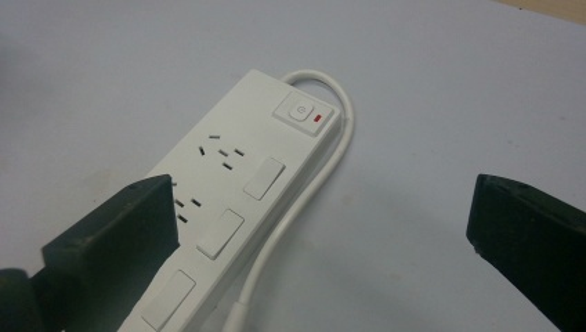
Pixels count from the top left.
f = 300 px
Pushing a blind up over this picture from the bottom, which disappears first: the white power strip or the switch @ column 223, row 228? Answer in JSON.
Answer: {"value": "the switch"}
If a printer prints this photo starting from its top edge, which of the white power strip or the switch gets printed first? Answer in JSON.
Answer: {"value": "the white power strip"}
